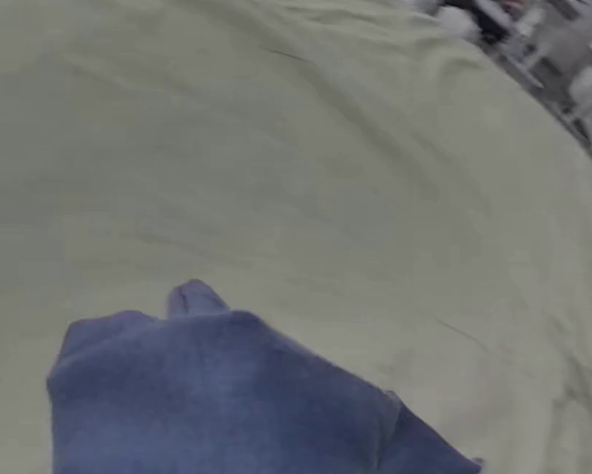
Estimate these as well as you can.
the spot at pixel (252, 152)/the spot at pixel (35, 401) farther from lens	The spot at pixel (252, 152).
the spot at pixel (535, 171) observed depth	55.6 cm.
lens-to-spot at pixel (336, 165) distance	32.2 cm.
viewer distance to the spot at pixel (260, 149)	29.7 cm.
